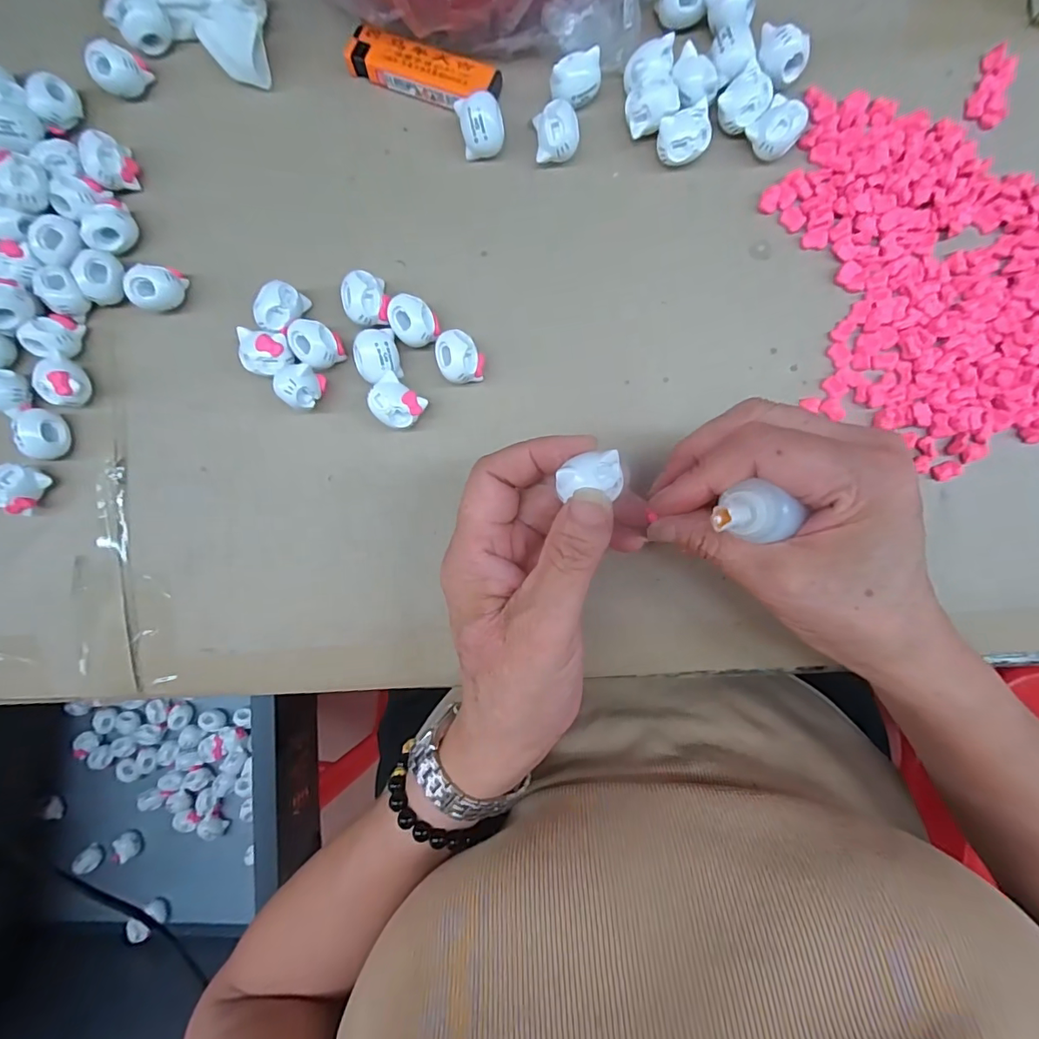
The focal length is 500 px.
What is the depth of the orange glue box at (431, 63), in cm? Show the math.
Opposite edges: (345, 47), (499, 96)
True size ≈ 8.4 cm
Apparent size = √((499 − 345)² + (96 − 47)²) = 162 px
Distance from the camera = focal length × true size ÷ apparent size = 500 × 8.4 ÷ 162 = 25.9 cm
